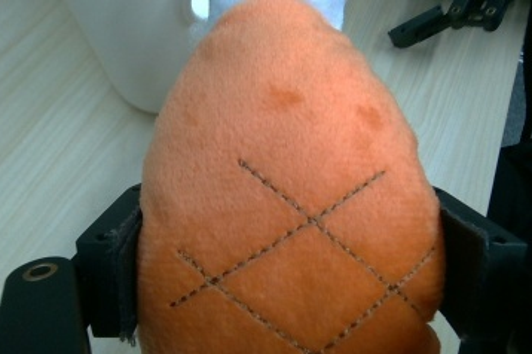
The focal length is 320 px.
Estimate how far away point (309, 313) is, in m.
0.065
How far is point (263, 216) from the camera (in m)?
0.065
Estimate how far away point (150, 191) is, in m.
0.072
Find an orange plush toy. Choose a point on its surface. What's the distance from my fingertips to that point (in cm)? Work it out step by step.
Where the fingertips would meet: at (280, 200), depth ≈ 11.4 cm
Orange plush toy: at (290, 264), depth ≈ 6.5 cm
Ahead = object depth - fingertip depth = 6.5 - 11.4 = -4.9 cm
Right of the fingertips ≈ -0.2 cm
Down from the fingertips ≈ 1.0 cm
Straight-line distance = sqrt(ahead^2 + right^2 + down^2) = sqrt((-4.9)^2 + (-0.2)^2 + 1.0^2) = 5.0 cm
